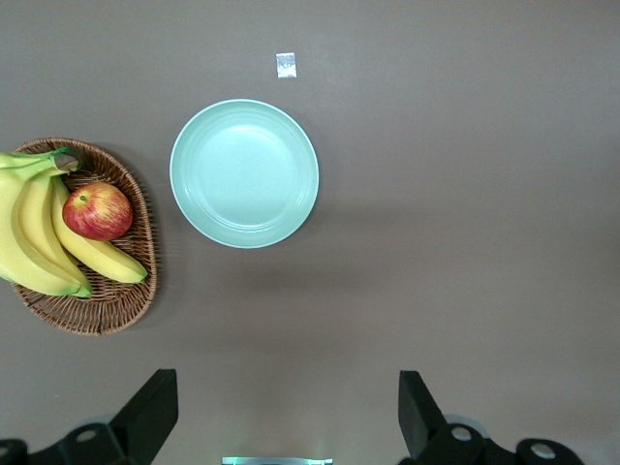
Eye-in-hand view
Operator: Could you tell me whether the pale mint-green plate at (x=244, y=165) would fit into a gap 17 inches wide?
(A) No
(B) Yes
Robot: (B)
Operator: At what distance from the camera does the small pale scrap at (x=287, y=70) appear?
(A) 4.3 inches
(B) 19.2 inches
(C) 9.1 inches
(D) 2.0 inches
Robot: (B)
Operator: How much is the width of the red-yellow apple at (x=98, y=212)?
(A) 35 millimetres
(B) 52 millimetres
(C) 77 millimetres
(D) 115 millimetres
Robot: (C)
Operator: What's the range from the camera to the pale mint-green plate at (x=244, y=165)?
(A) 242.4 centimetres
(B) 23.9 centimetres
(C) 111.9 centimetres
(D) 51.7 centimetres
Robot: (D)
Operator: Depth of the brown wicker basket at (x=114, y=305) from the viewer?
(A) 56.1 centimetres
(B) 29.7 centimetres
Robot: (A)
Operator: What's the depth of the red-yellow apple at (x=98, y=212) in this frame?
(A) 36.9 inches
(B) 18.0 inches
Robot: (B)
